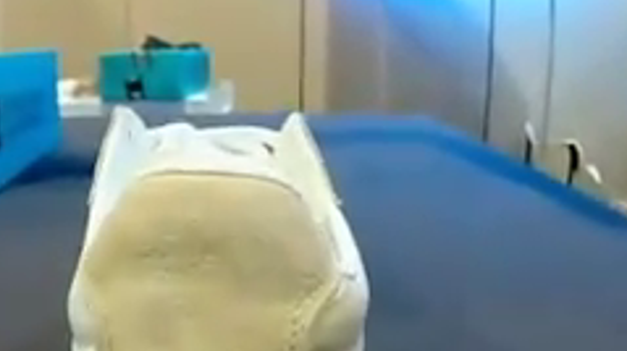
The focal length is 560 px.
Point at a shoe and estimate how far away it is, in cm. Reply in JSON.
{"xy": [219, 268], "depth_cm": 10.6}
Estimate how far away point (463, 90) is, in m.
2.17
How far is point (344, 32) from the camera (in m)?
2.24
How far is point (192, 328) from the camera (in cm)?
10.6
